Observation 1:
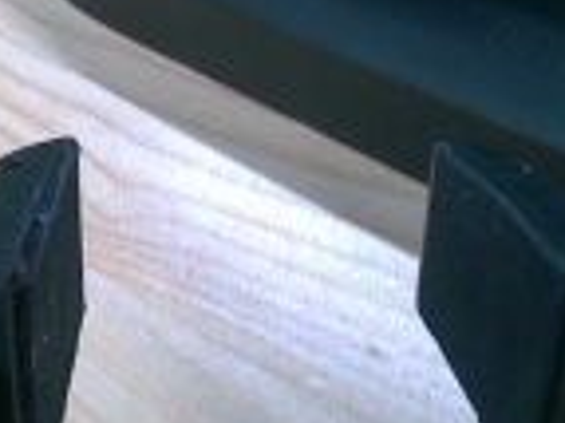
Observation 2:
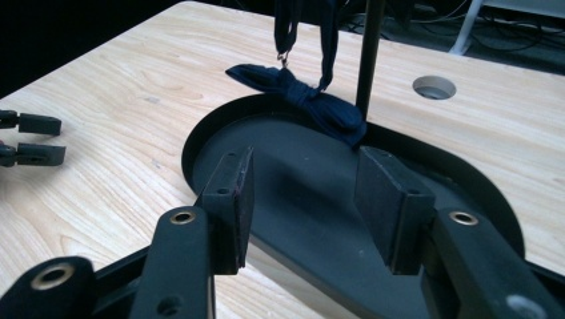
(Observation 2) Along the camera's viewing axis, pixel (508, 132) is 0.296 metres out.
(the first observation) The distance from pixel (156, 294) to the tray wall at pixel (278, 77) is 0.049 metres.
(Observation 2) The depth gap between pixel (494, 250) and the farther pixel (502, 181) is 0.204 metres.
